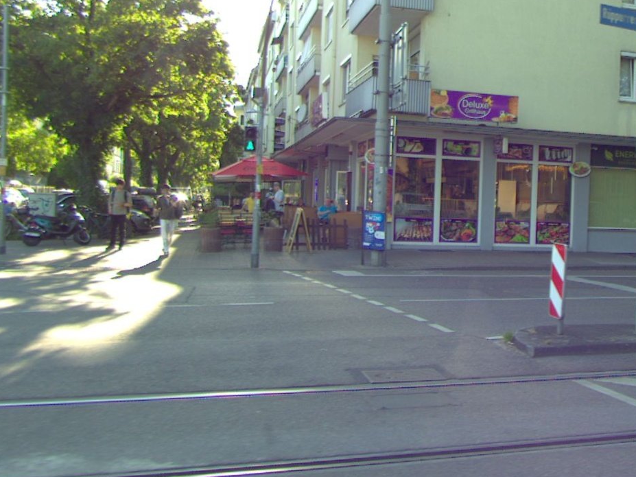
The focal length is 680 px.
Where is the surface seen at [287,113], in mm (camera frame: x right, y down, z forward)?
(-1644, -6828, 38550)

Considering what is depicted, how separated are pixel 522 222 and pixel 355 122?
575 cm

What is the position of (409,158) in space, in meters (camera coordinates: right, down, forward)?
(3.08, -2.56, 22.31)

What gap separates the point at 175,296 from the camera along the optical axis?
9.84m

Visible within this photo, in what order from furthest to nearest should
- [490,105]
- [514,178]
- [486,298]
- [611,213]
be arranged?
[514,178] > [611,213] > [490,105] > [486,298]

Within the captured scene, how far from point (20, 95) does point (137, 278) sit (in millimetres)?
11859

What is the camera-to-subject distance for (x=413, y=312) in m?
8.71

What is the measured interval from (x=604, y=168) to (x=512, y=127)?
4850 millimetres

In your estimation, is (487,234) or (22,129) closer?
(487,234)

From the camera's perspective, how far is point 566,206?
19.5 meters

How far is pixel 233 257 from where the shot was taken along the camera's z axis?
52.9ft

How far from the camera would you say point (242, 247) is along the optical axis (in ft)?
58.9

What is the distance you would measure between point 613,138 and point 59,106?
16212 mm

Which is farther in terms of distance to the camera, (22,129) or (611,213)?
(22,129)

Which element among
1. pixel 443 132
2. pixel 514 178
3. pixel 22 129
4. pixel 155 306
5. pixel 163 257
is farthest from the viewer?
pixel 22 129

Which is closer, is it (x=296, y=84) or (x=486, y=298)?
(x=486, y=298)

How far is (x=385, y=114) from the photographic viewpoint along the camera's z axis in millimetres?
18241

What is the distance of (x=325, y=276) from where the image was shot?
41.9ft

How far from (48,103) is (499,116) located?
44.0ft

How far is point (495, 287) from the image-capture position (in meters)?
11.5

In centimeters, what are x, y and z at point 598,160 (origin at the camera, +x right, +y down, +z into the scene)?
(860, -226, 1971)

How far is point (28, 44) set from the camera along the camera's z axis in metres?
19.5

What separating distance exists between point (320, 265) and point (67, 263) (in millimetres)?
5132
